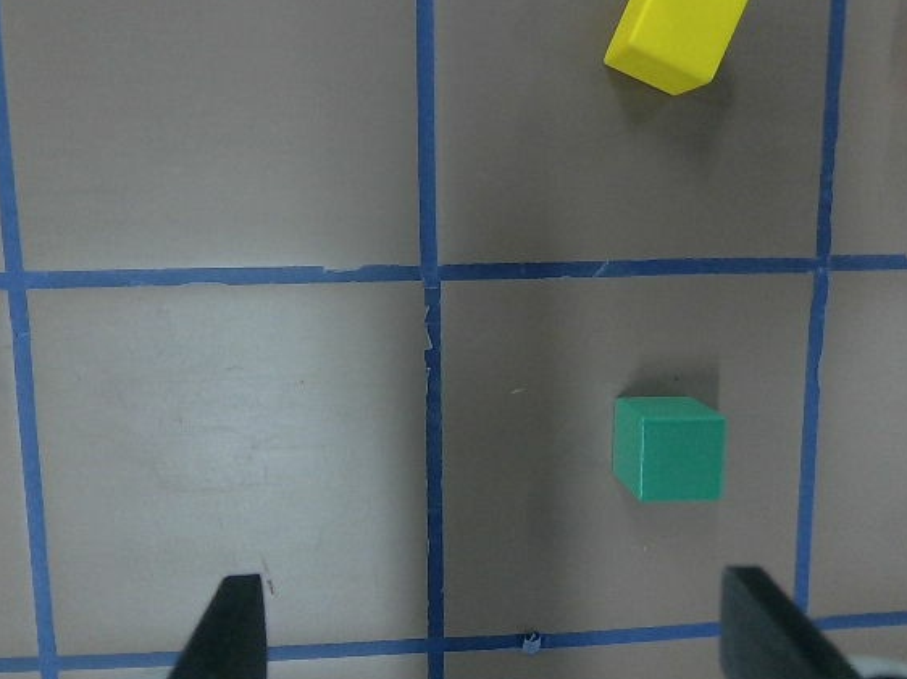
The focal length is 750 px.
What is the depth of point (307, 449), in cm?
45.6
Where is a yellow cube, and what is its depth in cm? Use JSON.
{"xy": [680, 18], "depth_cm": 38.7}
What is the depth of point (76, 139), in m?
0.42
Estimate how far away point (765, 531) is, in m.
0.48
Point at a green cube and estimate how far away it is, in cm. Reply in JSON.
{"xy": [670, 437], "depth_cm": 41.8}
